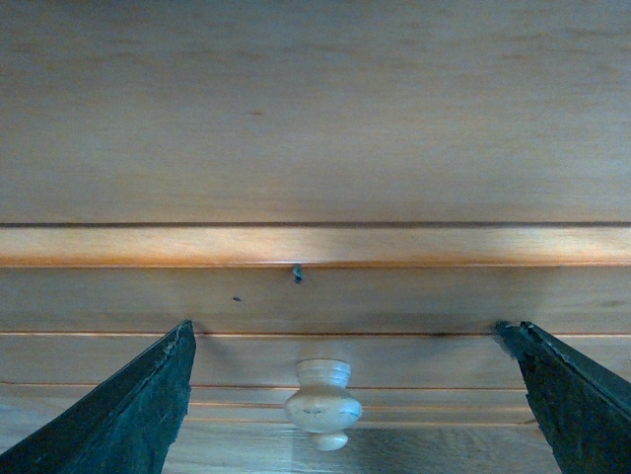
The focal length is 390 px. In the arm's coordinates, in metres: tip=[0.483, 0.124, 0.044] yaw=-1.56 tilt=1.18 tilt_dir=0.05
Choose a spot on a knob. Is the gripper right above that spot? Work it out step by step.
Knob: at (323, 404)
Spot straight below the gripper: (346, 329)
Offset right in the image ≈ -0.007 m
Offset up in the image ≈ -0.012 m
Image right, in the arm's axes = (cos(yaw), sin(yaw)) = (cos(-1.56), sin(-1.56)) = (0.011, -1.000)
Image up, in the arm's axes = (-sin(yaw), cos(yaw)) = (1.000, 0.011)
Move = offset right × image right + offset up × image up = -0.007 × (0.011, -1.000) + (-0.012) × (1.000, 0.011) = (-0.012, 0.007) m
Target = tip + move = (0.483, 0.124) + (-0.012, 0.007) = (0.471, 0.131) m
Length of the move = √((-0.012)² + 0.007²) = 0.014 m
Lined up (within 0.02 m)? 0.014 < 0.02, so yes
